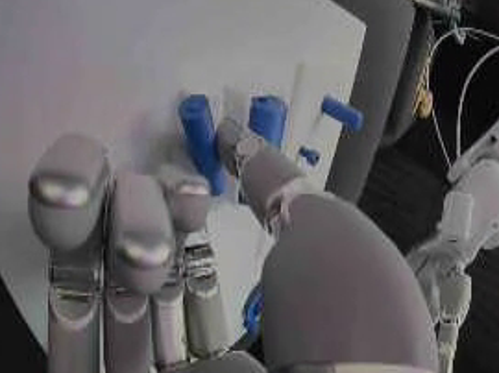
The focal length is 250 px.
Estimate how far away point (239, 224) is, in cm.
22.4
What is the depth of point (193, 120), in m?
0.12
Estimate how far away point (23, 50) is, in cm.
6.6
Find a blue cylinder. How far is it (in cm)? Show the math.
Position in the image: (267, 111)
Edge pixels: (250, 117), (285, 123)
Span in the image = √((285 - 250)² + (123 - 117)²) = 36 px
Physical span ≈ 2.0 cm
Distance from the camera = focal length · physical span / span in the image = 250 · 2.0 / 36 = 13.9 cm
